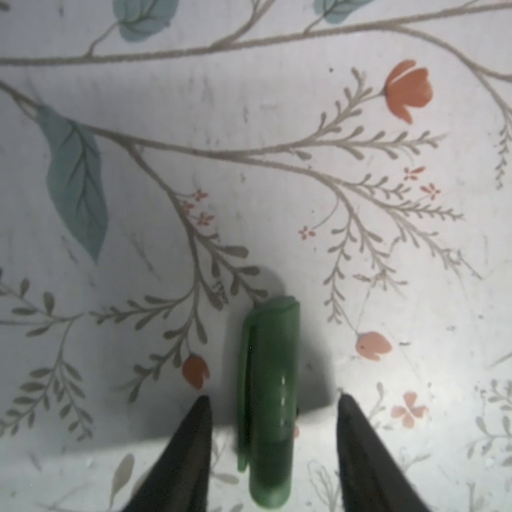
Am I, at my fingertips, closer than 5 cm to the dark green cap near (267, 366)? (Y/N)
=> Y.
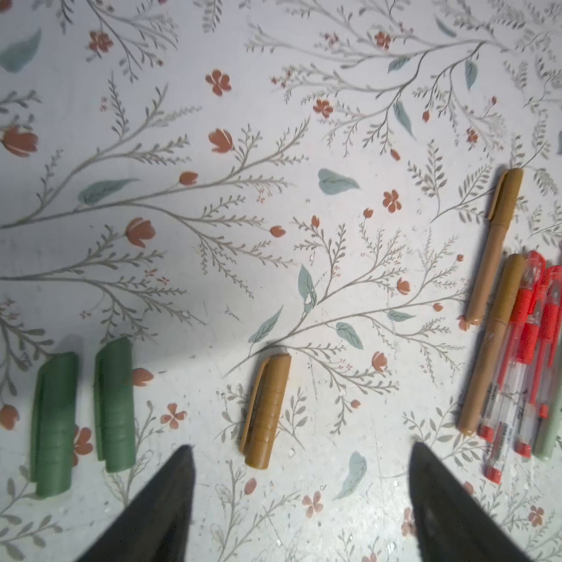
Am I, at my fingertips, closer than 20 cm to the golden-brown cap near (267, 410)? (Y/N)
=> Y.
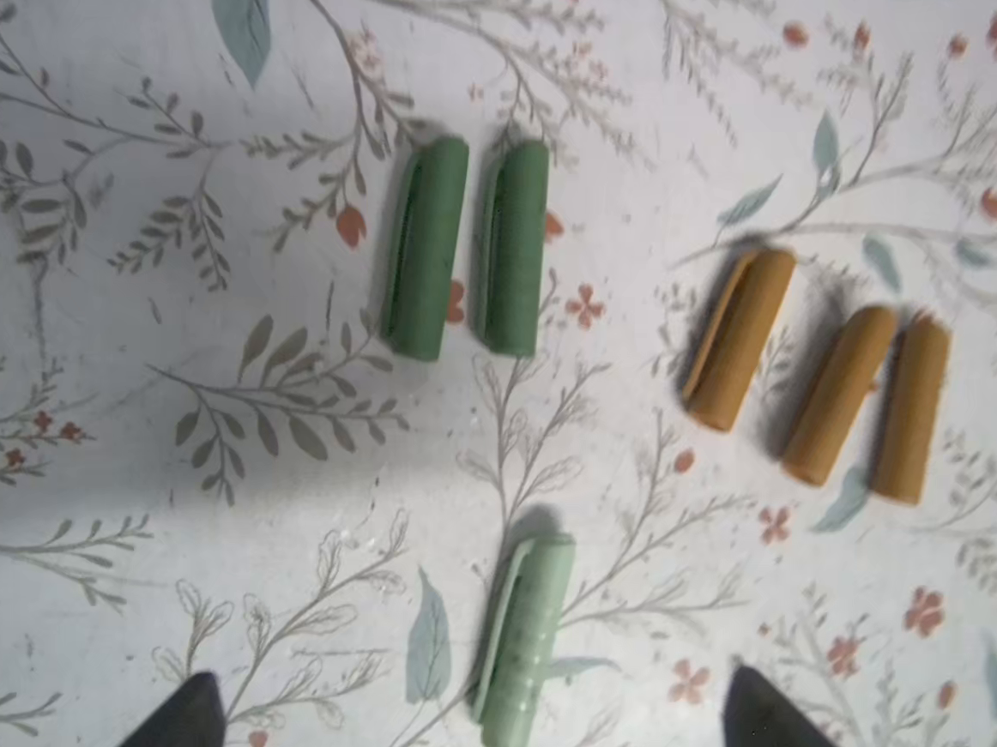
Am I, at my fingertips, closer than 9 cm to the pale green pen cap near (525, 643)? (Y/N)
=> Y.
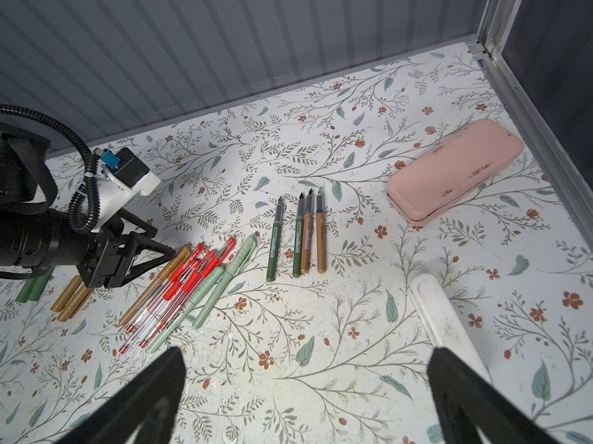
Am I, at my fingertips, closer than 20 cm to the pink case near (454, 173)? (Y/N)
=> N.
